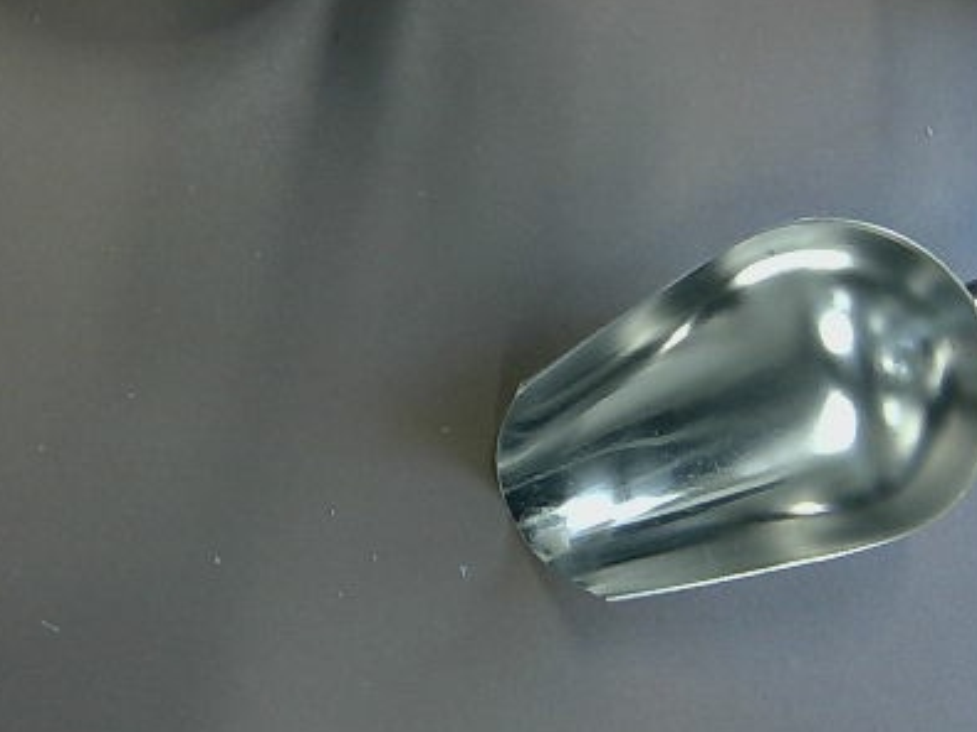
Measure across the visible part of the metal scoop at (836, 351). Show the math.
Real size ≈ 9.8 cm
Endpoints: (808, 220), (877, 542)
Apparent size = √((877 − 808)² + (542 − 220)²) = 329 px
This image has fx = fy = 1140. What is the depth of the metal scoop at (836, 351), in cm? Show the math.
Distance = focal length × real size / apparent size = 1140 × 9.8 / 329 = 34.0 cm
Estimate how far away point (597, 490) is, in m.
0.35
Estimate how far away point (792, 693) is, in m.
0.36
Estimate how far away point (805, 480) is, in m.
0.35
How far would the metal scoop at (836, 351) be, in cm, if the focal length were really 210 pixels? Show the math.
Distance = focal length × real size / apparent size = 210 × 9.8 / 329 = 6.3 cm
